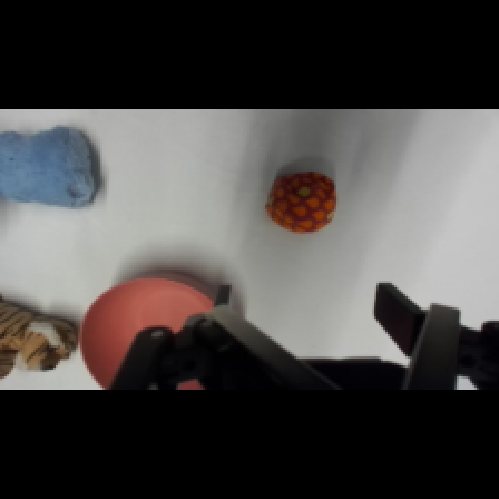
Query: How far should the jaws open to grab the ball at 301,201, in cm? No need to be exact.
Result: I'd say 6 centimeters.
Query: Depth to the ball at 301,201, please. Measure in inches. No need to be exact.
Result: It's 10 inches away.
